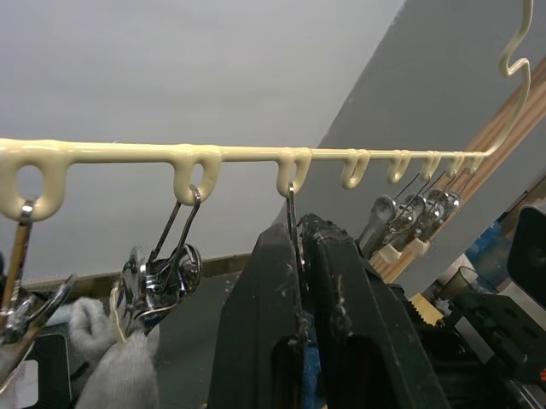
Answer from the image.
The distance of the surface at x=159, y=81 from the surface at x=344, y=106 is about 554 mm.
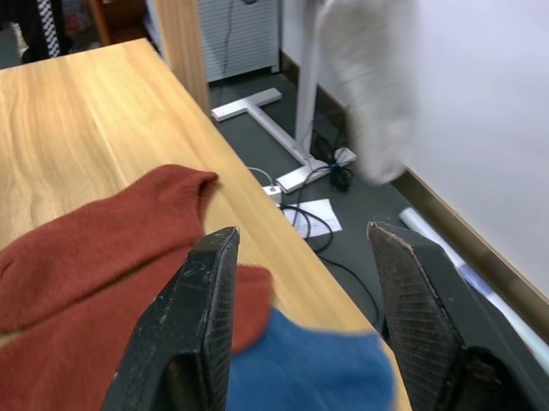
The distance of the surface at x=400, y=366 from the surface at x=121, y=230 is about 232 mm.
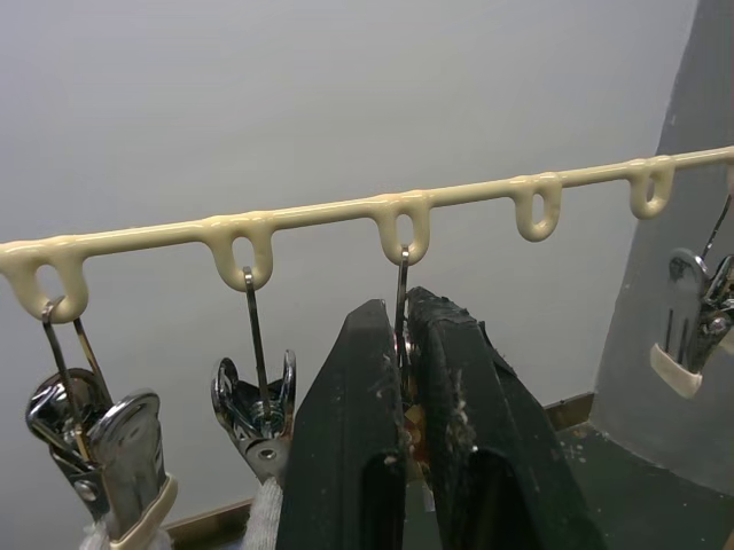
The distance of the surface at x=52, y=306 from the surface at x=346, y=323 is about 88 mm.
